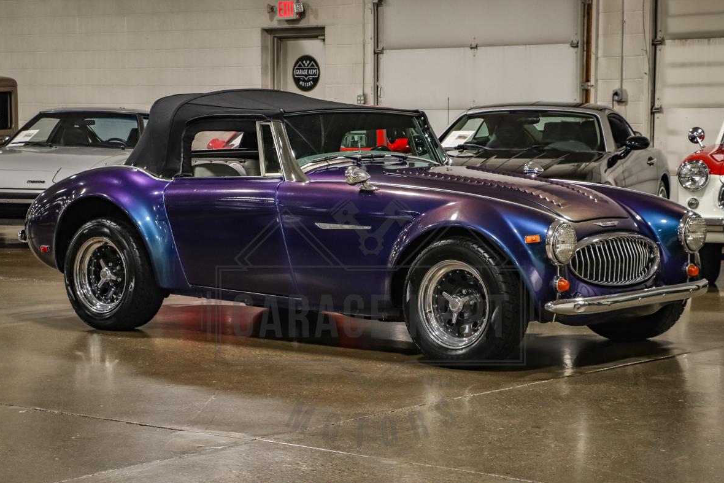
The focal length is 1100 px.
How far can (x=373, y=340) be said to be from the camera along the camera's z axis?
6851 mm

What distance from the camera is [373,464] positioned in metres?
4.10

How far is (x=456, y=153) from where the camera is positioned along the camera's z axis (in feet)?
33.1

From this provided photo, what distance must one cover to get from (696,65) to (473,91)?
3413 mm

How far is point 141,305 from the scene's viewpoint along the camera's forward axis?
6.92 metres

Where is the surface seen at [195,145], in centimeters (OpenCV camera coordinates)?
(-112, -64, 741)

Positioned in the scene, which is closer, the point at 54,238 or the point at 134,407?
the point at 134,407

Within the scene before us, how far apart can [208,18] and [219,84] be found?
44.6 inches

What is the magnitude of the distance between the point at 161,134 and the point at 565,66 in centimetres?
1027

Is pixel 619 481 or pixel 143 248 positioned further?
pixel 143 248

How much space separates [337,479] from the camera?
12.9 ft

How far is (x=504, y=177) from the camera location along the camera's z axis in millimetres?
6372

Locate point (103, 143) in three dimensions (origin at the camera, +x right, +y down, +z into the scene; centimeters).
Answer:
(-293, -110, 1252)

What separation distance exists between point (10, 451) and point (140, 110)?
906 centimetres

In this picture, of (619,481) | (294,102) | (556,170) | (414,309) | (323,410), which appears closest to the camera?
(619,481)

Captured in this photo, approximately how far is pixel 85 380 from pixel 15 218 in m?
6.58

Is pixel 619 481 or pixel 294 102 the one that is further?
pixel 294 102

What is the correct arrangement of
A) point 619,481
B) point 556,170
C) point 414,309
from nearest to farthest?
point 619,481 < point 414,309 < point 556,170

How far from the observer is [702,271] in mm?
9608

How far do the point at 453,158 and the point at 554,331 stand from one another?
9.67 ft

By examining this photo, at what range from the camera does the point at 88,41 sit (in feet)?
65.8

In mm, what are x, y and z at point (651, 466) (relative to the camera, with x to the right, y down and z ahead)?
(1079, 838, 4101)

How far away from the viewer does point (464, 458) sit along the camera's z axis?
419 cm
